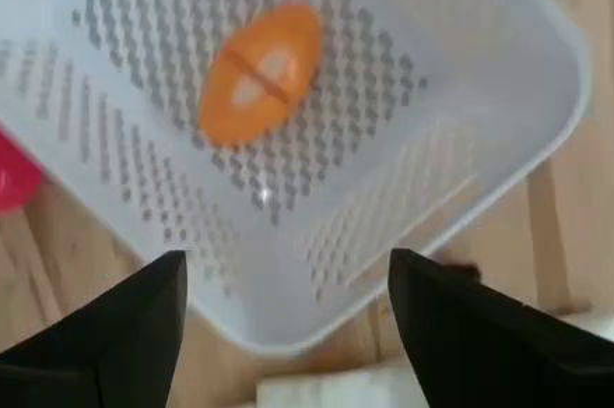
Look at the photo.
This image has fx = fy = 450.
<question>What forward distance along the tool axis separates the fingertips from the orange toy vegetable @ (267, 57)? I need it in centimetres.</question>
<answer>10.2 cm in the pointing direction.</answer>
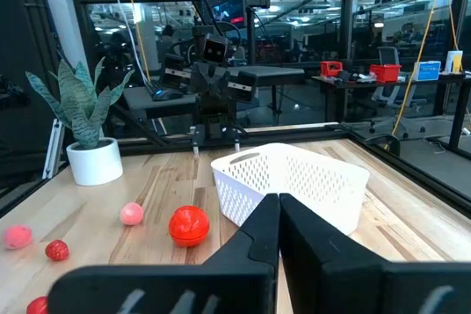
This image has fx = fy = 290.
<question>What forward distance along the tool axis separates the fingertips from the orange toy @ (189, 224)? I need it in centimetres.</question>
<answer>21.8 cm in the pointing direction.</answer>
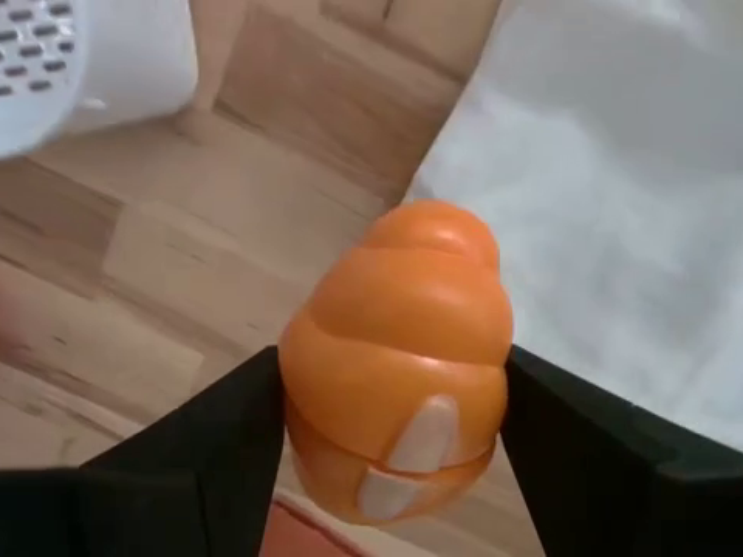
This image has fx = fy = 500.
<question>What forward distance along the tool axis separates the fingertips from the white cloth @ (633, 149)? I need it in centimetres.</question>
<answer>6.8 cm in the pointing direction.</answer>
